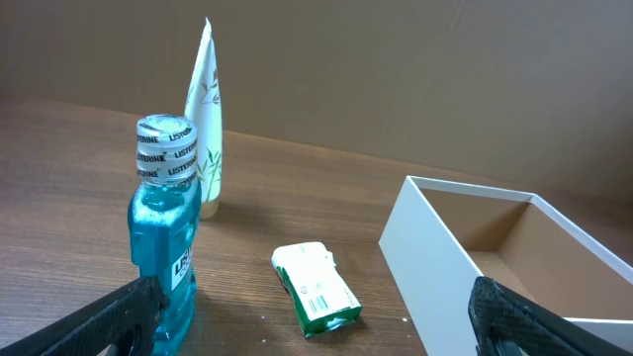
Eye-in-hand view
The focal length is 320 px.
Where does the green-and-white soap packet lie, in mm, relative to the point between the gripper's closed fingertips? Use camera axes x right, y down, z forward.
[11, 76, 178]
